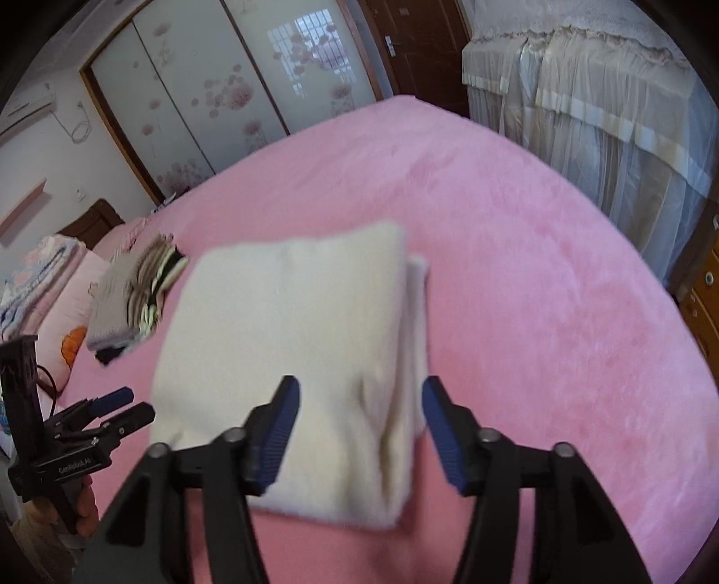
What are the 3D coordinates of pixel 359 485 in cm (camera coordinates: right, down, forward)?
(0.0, 10.8, 14.4)

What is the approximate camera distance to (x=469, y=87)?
1.162m

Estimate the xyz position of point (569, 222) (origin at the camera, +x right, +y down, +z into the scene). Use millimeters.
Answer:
(259, -108, 255)

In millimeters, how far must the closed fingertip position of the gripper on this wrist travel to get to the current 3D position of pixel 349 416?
61

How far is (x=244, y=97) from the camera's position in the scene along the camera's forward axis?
1.394m

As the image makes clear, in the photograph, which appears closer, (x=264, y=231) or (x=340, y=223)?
(x=340, y=223)

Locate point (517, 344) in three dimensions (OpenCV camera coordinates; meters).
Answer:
(0.130, 0.029, 0.198)

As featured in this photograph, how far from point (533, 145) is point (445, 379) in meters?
1.116

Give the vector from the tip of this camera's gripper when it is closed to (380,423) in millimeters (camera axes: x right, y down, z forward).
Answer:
(13, 42, 47)

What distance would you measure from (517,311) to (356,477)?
0.188 m

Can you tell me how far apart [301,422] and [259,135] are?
213.4 centimetres

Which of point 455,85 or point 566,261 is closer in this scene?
point 566,261

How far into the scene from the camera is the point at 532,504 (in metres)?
0.122

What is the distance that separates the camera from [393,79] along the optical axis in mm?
1815

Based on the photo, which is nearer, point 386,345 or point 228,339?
point 386,345

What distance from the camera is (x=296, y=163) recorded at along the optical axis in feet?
2.447

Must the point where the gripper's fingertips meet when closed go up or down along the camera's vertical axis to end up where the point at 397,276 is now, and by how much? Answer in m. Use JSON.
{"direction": "up", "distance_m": 0.064}

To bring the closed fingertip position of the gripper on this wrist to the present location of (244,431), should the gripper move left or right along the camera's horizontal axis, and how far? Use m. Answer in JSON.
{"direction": "left", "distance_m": 0.037}

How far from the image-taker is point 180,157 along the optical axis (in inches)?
64.72

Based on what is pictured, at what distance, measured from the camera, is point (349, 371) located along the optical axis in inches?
7.72

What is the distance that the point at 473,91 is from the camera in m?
1.142

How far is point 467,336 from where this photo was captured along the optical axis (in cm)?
21.9

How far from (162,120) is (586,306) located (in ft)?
8.512

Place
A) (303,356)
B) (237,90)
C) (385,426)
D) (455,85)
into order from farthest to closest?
(455,85) → (237,90) → (303,356) → (385,426)

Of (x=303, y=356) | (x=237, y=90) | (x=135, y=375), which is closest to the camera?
(x=303, y=356)

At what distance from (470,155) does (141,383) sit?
27.08 inches

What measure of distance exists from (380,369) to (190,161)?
2.406 metres
